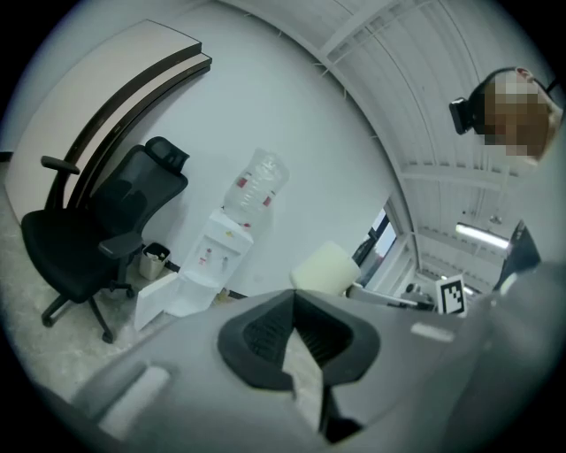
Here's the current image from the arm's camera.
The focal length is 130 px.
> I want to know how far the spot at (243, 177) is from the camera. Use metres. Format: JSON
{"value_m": 0.718}
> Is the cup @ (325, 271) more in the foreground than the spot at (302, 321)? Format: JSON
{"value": false}
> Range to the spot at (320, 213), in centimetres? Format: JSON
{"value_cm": 142.8}
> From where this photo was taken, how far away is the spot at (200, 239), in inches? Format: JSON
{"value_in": 24.8}
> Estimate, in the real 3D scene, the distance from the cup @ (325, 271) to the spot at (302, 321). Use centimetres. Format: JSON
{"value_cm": 11.2}
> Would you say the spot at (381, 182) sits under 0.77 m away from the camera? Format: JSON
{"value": false}
